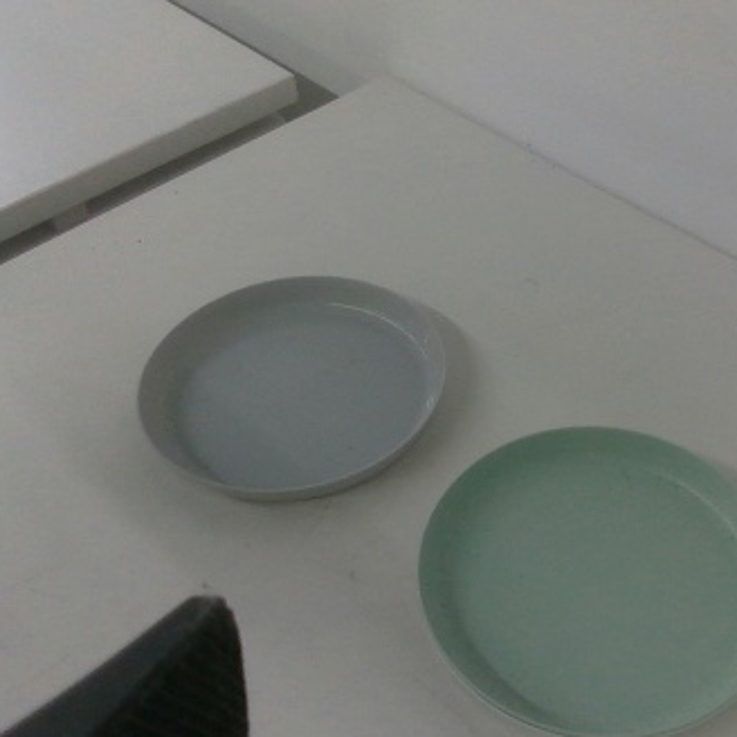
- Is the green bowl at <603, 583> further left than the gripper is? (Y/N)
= N
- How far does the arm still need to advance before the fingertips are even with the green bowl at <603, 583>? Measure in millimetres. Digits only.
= 370
